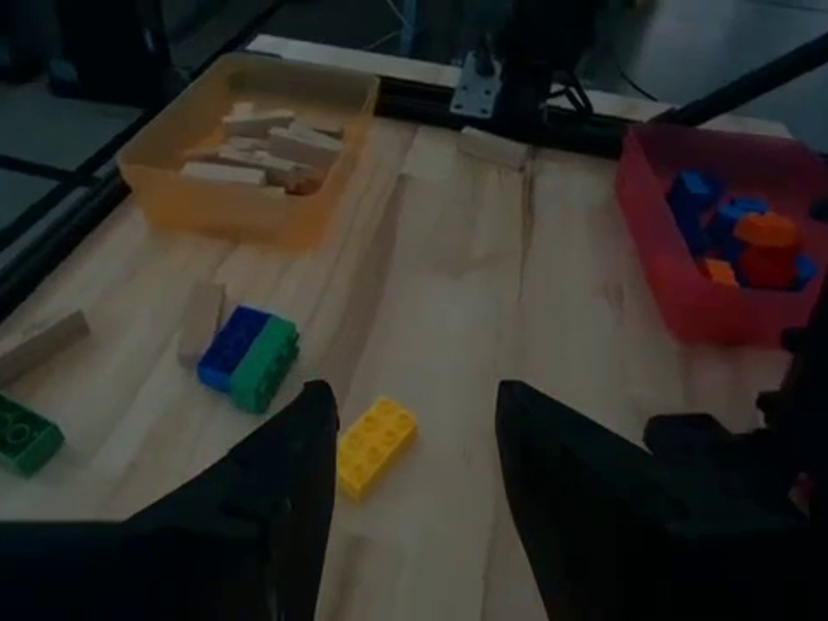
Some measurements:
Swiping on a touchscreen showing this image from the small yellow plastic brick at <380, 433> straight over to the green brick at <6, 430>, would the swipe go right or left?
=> Left
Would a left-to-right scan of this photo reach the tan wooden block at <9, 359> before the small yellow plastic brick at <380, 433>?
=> Yes
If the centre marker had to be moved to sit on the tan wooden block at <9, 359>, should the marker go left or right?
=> Left
